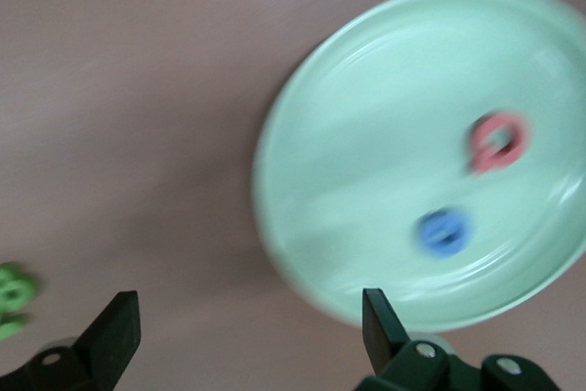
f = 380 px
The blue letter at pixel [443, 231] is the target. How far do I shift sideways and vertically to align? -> right by 11.6 centimetres; up by 0.6 centimetres
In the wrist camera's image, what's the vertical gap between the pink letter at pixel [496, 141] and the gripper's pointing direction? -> up by 6.3 centimetres
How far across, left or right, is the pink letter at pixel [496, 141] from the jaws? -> right by 14.1 centimetres
